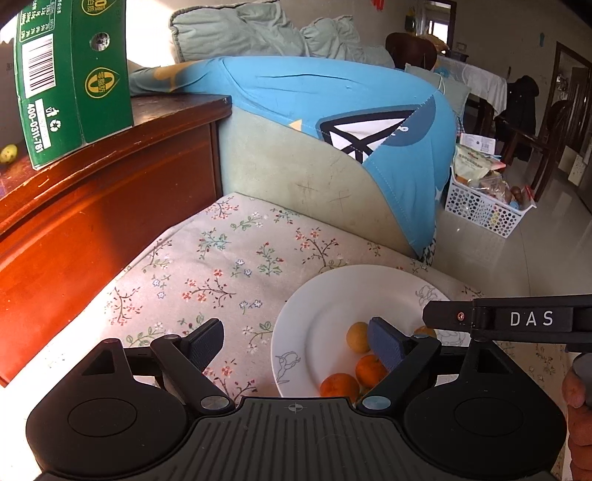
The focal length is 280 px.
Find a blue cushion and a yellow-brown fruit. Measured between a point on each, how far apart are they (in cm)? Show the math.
Blue cushion: at (333, 111), depth ≈ 28.3 cm
Yellow-brown fruit: at (357, 337), depth ≈ 23.2 cm
Difference across the image ≈ 23.7 cm
Depth difference = 28.3 − 23.2 = 5.1 cm
Distance = √(difference across the image² + depth difference²) = √(23.7² + 5.1²) = 24.2 cm
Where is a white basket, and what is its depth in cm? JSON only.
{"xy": [485, 211], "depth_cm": 97.6}
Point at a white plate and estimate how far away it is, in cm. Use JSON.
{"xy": [333, 296], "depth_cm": 28.5}
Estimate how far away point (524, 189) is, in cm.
90.8
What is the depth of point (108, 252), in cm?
28.0
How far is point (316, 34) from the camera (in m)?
0.744
